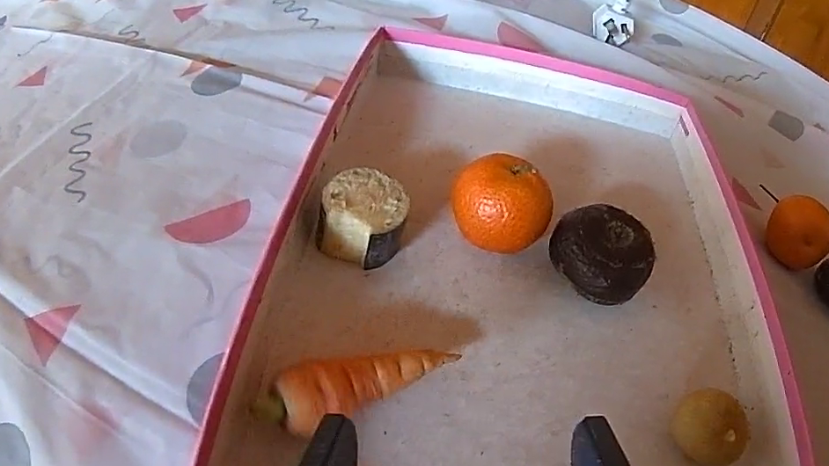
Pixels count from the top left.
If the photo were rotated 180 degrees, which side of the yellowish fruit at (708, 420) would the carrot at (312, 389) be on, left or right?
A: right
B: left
A
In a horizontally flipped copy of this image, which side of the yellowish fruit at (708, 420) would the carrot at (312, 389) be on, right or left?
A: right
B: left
A
